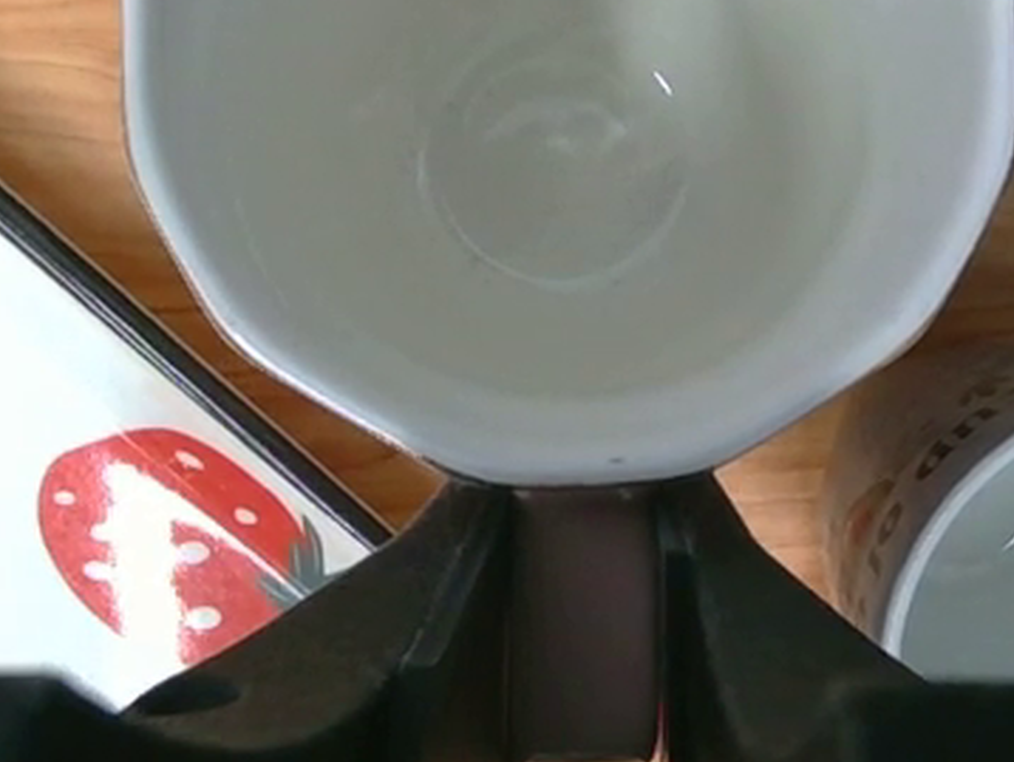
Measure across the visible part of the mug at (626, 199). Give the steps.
Physical size ~ 7.2 cm
Endpoints: (145, 199), (995, 199)
Size in pixels = 995 - 145 = 850 px
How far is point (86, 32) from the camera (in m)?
0.22
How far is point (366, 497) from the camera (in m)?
0.22
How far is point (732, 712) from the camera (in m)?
0.07
